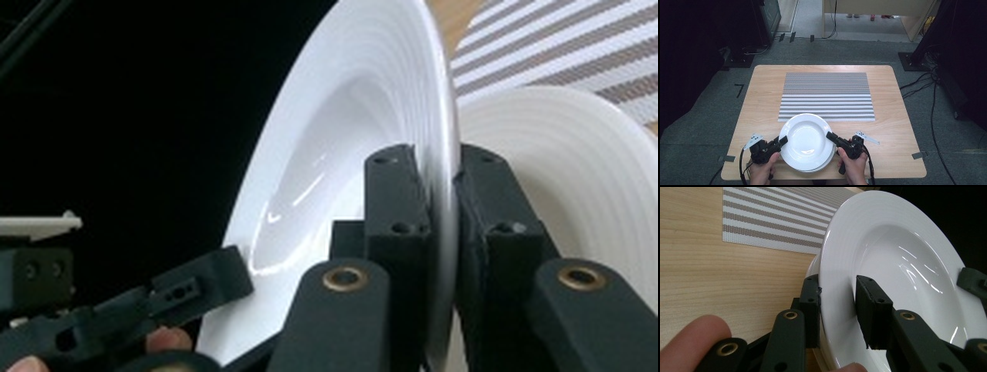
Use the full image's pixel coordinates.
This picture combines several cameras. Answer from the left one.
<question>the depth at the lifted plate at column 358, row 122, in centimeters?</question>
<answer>21.3 cm from the camera.</answer>
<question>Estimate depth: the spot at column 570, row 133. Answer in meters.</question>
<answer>About 0.149 m.</answer>
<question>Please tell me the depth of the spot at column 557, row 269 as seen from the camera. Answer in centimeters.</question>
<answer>Estimated at 7.2 cm.</answer>
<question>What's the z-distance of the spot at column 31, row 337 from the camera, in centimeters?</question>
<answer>Somewhere near 23.7 cm.</answer>
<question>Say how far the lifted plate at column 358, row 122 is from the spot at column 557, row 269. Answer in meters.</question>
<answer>Roughly 0.147 m.</answer>
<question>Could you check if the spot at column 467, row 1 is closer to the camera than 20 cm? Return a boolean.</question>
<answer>false</answer>
